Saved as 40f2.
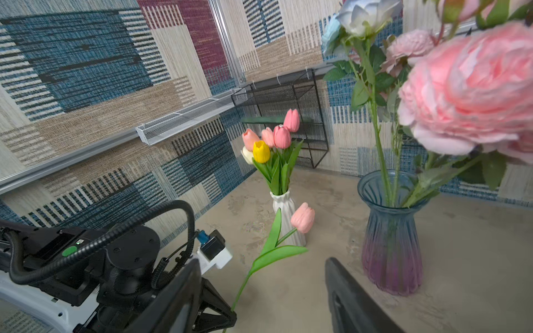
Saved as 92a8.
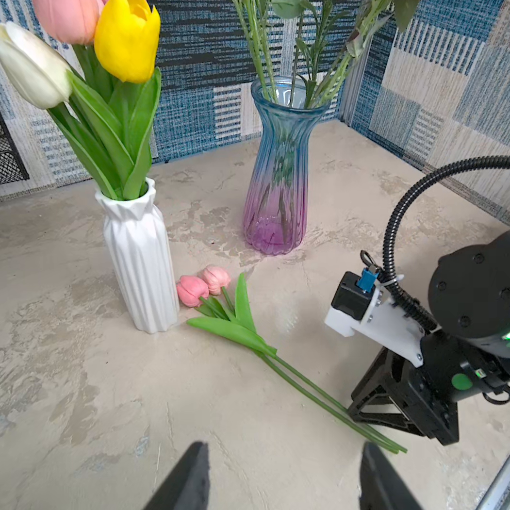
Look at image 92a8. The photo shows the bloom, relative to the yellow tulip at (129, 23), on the left.
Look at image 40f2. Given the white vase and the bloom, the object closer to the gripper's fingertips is the bloom.
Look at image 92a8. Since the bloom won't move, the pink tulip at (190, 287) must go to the left in the image to meet it.
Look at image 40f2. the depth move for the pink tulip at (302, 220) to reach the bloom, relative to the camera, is closer
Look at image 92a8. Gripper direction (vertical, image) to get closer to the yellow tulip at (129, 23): up.
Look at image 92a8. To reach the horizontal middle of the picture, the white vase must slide right.
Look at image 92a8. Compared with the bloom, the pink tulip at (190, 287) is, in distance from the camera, farther.
